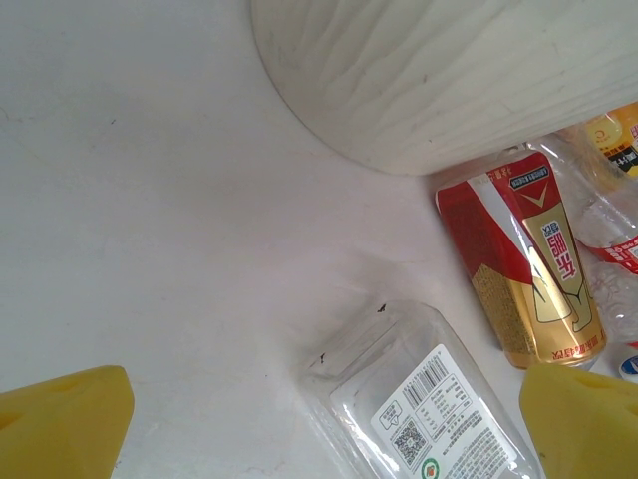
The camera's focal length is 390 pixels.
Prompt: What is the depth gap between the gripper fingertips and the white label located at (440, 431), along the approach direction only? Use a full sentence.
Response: The along-axis distance from the fingertips to the white label located at (440, 431) works out to 76 mm.

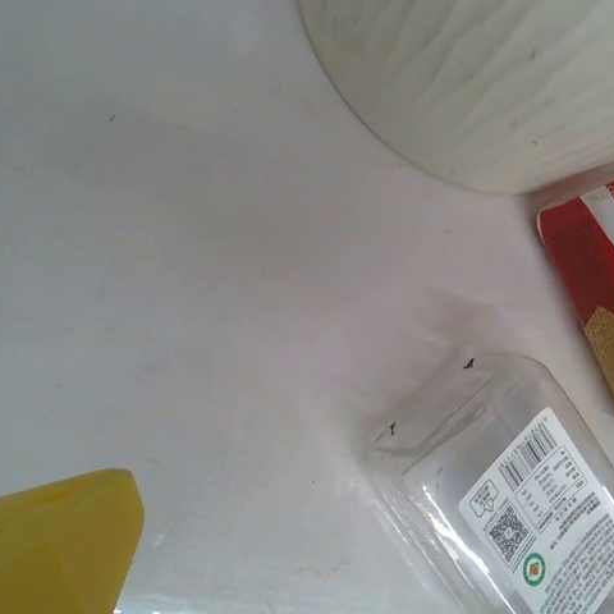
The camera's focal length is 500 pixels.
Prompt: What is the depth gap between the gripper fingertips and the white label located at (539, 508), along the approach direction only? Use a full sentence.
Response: The along-axis distance from the fingertips to the white label located at (539, 508) works out to 84 mm.

